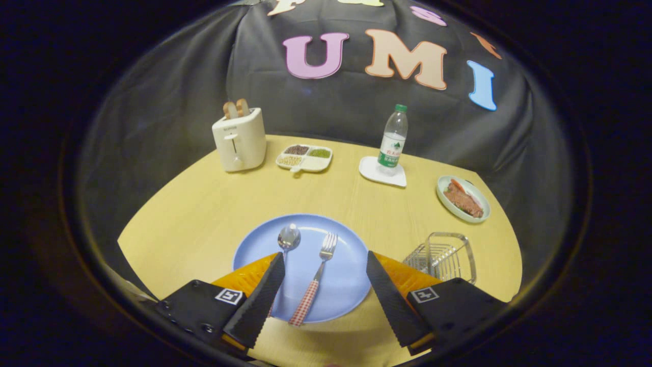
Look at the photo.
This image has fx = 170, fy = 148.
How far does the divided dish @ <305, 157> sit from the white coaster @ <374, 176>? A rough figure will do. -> about 21 centimetres
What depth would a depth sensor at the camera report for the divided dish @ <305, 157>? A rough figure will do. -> about 49 centimetres
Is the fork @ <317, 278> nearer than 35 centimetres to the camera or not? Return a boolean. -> true
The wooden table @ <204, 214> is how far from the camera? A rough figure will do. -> about 29 centimetres
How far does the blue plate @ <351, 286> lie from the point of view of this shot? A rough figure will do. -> about 20 centimetres
